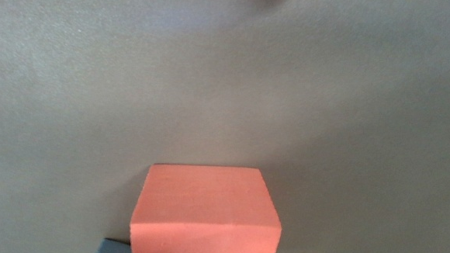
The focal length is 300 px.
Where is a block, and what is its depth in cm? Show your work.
Position in the image: (205, 226)
Opposite edges: (131, 247), (276, 247)
Span in the image = 276 − 131 = 145 px
Physical span ≈ 6.0 cm
Distance from the camera = focal length × physical span ÷ span in the image = 300 × 6.0 ÷ 145 = 12.4 cm
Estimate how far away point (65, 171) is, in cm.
17.1
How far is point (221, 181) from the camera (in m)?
0.155
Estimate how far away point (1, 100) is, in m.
0.155
